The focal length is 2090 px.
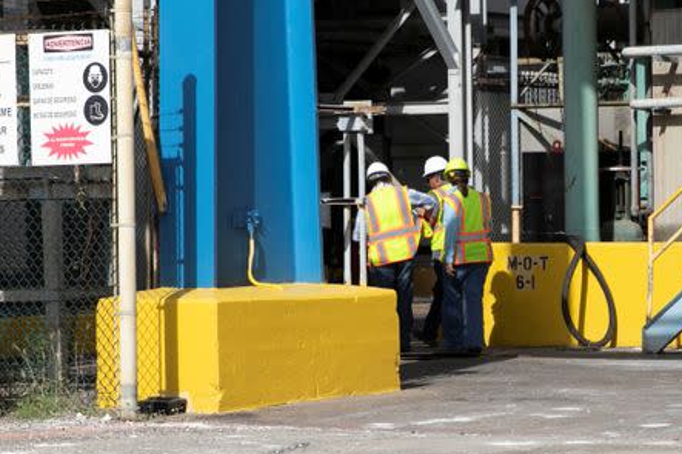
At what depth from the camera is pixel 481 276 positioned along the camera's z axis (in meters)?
19.7

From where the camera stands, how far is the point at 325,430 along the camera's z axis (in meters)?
13.2

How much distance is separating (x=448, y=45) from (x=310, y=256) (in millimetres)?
15005

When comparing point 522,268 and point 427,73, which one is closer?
point 522,268

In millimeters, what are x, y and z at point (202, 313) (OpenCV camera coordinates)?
(-937, 583, 14149)

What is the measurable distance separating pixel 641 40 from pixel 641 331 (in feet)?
26.6

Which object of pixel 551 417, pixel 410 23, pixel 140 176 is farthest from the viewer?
pixel 410 23

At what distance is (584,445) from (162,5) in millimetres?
4859

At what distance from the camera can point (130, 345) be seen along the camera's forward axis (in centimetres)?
1390

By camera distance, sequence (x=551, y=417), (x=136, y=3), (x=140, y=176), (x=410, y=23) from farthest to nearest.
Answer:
(x=410, y=23) → (x=136, y=3) → (x=140, y=176) → (x=551, y=417)

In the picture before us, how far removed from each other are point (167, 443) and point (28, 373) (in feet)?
12.5

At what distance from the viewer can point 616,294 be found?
66.5ft

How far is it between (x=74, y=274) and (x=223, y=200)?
3648mm

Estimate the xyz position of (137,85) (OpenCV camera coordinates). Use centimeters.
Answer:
(-138, -96, 1419)

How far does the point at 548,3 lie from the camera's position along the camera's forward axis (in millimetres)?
29332

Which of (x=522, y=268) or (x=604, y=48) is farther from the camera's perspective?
(x=604, y=48)

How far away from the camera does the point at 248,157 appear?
15.5 metres

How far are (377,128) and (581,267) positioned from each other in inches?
597

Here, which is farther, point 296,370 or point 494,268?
point 494,268

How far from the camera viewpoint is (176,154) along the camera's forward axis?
15.1m

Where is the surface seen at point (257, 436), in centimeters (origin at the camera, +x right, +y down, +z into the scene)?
(-51, 129, 1289)

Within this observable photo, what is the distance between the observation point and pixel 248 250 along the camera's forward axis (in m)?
15.4

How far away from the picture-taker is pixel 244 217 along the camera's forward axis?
50.6 feet
